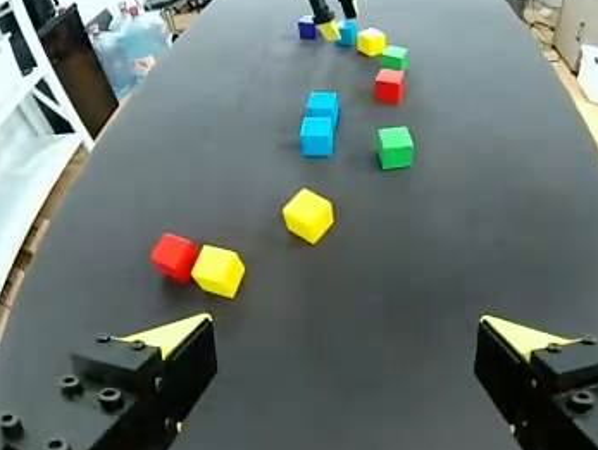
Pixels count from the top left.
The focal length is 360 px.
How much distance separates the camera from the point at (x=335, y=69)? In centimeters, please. 47.9 centimeters
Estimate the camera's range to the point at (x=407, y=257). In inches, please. 11.7 inches
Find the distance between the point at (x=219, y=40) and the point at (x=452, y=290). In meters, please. 0.573 meters
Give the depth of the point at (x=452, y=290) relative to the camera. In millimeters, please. 273 millimeters
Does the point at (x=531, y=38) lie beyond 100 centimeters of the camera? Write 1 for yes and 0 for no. 0
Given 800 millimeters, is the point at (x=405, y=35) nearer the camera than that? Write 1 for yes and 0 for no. 1
